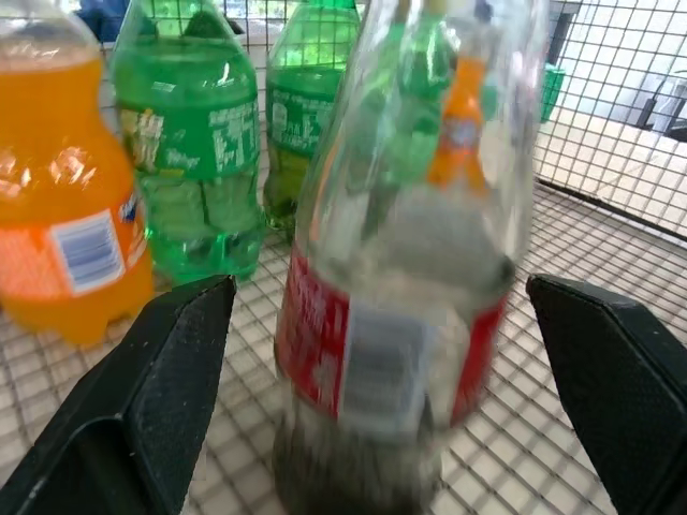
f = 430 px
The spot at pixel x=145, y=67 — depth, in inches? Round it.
7in.
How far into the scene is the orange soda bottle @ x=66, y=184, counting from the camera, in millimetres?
152mm.
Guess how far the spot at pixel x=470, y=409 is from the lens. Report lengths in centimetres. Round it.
10cm.
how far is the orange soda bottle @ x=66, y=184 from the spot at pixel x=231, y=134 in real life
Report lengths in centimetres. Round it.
6cm.
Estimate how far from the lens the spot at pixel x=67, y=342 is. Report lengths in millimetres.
194mm.
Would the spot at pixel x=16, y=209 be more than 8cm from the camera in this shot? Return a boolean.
True
